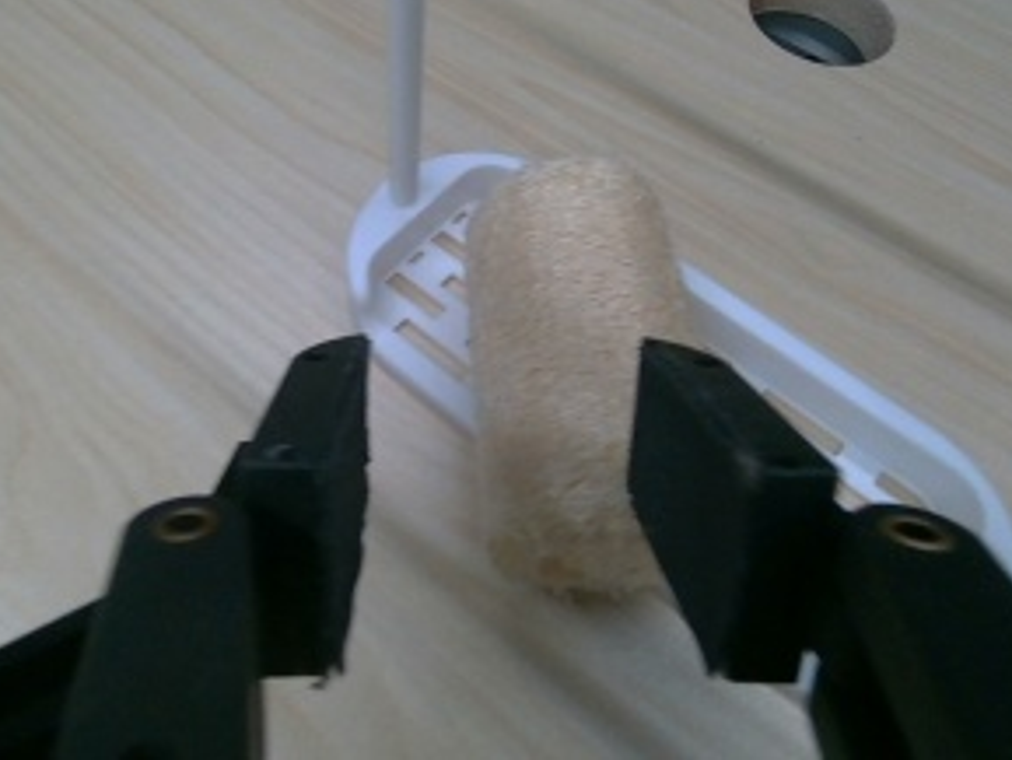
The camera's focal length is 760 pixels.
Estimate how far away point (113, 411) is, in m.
0.181
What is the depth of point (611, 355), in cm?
13.7
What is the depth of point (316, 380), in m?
0.089
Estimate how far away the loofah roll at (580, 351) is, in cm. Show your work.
True size ≈ 8.6 cm
Edges: (569, 159), (594, 592)
Size in pixels = √((594 - 569)² + (592 - 159)²) = 434 px
Distance = focal length × true size / size in pixels = 760 × 8.6 / 434 = 15.1 cm
